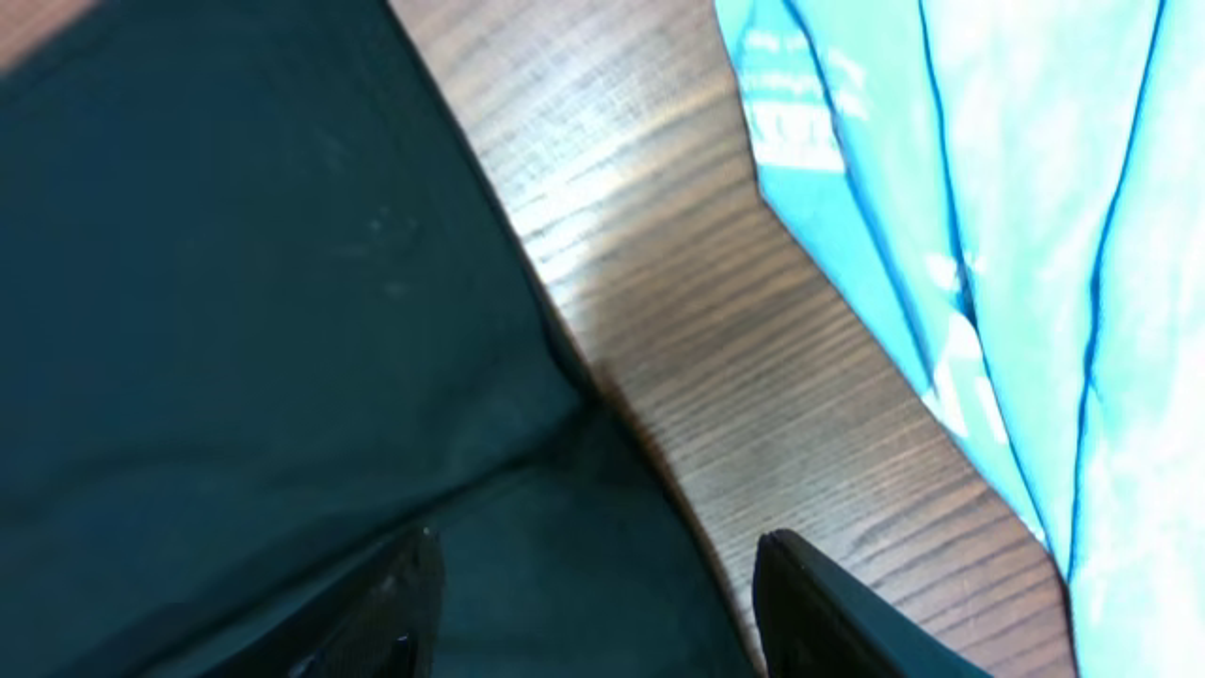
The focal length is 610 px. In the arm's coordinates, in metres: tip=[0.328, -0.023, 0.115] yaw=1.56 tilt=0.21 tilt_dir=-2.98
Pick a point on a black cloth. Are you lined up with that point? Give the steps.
Black cloth: at (294, 387)
Going straight down, the gripper lands at: (611, 359)
Gap right in the image ≈ -0.118 m
Gap up in the image ≈ -0.013 m
Image right, in the arm's axes = (cos(yaw), sin(yaw)) = (cos(1.56), sin(1.56)) = (0.011, 1.000)
Image up, in the arm's axes = (-sin(yaw), cos(yaw)) = (-1.000, 0.011)
Move = gap right × image right + gap up × image up = -0.118 × (0.011, 1.000) + (-0.013) × (-1.000, 0.011) = (0.012, -0.118) m
New position = tip + move = (0.328, -0.023) + (0.012, -0.118) = (0.340, -0.141) m
Distance to move = √(0.012² + (-0.118)²) = 0.119 m
Lined up (within 0.02 m)? 0.119 ≥ 0.02, so no
